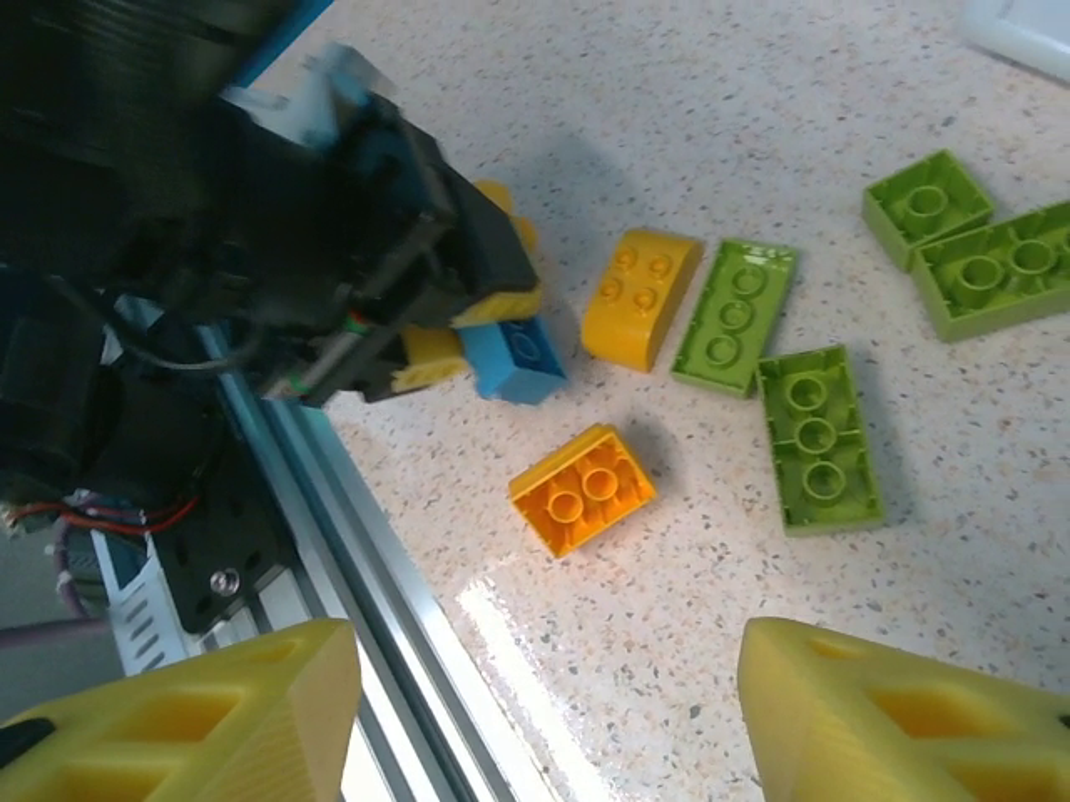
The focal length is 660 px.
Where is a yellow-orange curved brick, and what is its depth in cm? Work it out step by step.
Position in the image: (641, 299)
Endpoints: (609, 362), (666, 232)
Span in pixels = √((666 - 609)² + (362 - 232)²) = 142 px
Physical span ≈ 6.1 cm
Distance from the camera = focal length · physical span / span in pixels = 660 · 6.1 / 142 = 28.4 cm
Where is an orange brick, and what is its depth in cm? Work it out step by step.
Position in the image: (582, 488)
Endpoints: (529, 524), (632, 455)
Span in pixels = √((632 - 529)² + (524 - 455)²) = 124 px
Physical span ≈ 4.7 cm
Distance from the camera = focal length · physical span / span in pixels = 660 · 4.7 / 124 = 25.0 cm
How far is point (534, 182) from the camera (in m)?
0.34
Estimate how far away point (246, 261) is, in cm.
16.9
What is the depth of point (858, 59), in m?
0.29
